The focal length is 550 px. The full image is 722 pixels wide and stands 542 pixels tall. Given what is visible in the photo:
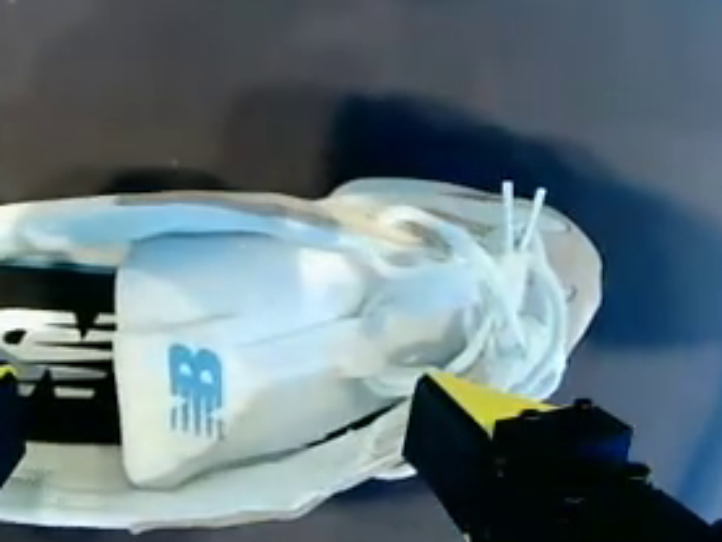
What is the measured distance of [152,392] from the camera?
11.6cm

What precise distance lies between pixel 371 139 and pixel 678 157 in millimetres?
258

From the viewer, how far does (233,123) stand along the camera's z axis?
212 millimetres

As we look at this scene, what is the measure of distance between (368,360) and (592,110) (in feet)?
0.78

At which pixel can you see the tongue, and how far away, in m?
(199, 358), 0.122 m

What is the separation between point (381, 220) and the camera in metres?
0.14

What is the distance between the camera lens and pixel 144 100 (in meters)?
0.20

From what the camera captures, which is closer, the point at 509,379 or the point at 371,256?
the point at 371,256

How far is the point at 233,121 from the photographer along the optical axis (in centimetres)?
21.2

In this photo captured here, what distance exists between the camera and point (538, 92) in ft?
0.93

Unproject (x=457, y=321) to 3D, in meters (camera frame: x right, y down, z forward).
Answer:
(0.028, 0.015, 0.159)

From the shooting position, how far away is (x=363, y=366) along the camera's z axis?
0.493 feet

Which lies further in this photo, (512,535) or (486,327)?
(486,327)

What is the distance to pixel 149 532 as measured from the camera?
206mm

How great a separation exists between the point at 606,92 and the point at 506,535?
0.991 feet

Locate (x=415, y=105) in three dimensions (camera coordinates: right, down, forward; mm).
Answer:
(27, -76, 249)

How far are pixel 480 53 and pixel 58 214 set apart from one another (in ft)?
0.75

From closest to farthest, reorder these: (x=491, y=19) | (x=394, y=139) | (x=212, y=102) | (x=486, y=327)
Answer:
(x=486, y=327) → (x=212, y=102) → (x=394, y=139) → (x=491, y=19)
